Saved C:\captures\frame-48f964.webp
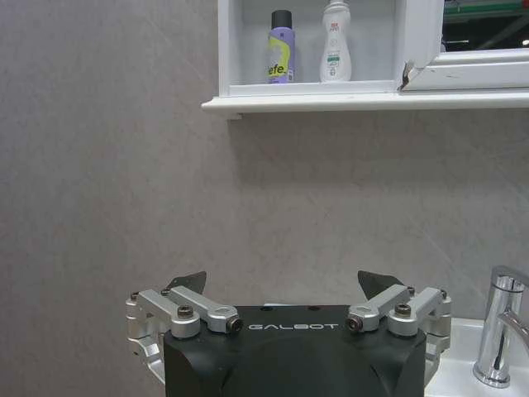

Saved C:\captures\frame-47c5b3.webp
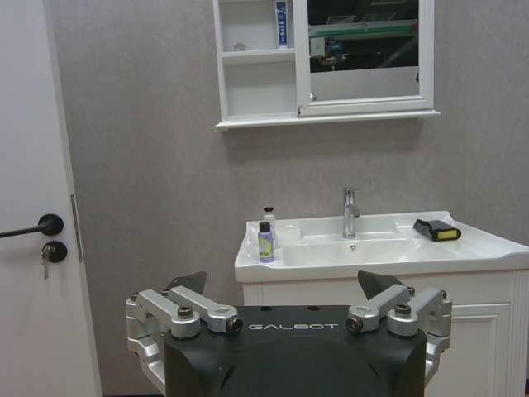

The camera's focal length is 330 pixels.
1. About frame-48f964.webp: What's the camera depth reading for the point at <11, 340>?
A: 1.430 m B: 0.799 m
B
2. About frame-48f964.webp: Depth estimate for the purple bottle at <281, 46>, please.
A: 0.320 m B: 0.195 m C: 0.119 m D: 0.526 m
D
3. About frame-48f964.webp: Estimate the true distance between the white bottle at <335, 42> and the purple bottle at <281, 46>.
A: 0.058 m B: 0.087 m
B
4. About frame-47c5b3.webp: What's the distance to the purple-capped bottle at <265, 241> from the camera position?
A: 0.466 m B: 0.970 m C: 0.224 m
B
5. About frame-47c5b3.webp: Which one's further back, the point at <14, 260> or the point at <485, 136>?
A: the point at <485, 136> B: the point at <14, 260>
A
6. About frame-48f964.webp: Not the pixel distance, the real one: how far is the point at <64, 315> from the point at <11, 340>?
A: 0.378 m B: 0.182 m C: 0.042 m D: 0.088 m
B
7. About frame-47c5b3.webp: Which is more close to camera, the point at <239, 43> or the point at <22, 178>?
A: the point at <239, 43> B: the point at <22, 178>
B
